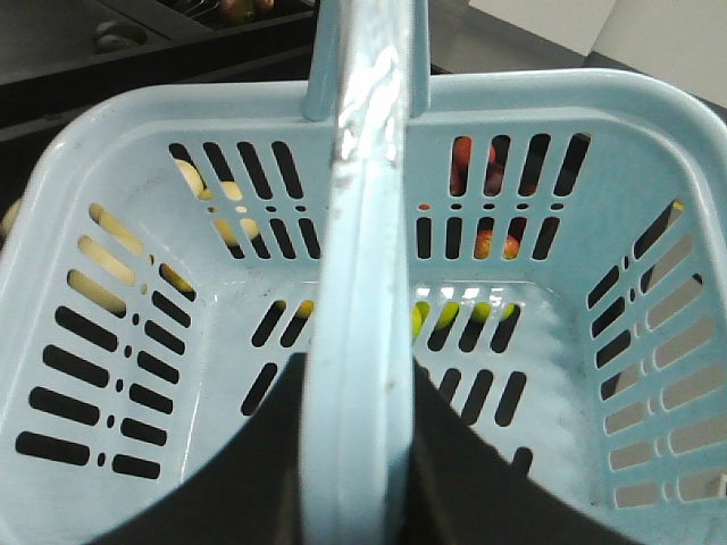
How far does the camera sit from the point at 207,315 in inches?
13.67

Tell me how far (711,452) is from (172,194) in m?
0.26

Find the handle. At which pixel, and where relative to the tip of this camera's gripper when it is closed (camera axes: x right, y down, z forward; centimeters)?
(364,193), offset (0.2, -4.0, -2.2)

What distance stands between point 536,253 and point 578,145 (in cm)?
9.4

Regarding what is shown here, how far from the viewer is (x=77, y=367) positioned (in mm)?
261

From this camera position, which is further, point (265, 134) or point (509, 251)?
point (509, 251)

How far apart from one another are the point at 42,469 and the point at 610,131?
0.26m

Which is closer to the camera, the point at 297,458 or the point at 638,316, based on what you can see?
the point at 297,458

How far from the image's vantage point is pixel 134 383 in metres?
0.29

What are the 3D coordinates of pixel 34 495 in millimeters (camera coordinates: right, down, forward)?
(-121, 95, 217)

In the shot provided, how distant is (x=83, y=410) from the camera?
0.853ft

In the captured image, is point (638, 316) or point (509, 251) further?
point (509, 251)

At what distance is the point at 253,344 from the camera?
35.2 cm

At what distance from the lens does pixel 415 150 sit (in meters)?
0.25

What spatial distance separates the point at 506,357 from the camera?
325 mm

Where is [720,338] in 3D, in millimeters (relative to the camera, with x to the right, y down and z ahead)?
(130, 31, 198)

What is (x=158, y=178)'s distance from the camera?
275 millimetres

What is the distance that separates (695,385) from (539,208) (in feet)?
0.36
